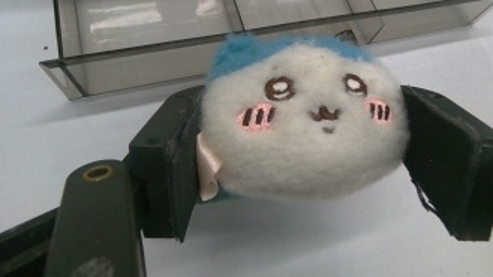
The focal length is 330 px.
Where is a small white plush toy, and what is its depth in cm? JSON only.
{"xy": [304, 123], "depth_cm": 7.3}
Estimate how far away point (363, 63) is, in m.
0.084
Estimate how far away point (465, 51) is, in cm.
19.4
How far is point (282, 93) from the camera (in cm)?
7.5
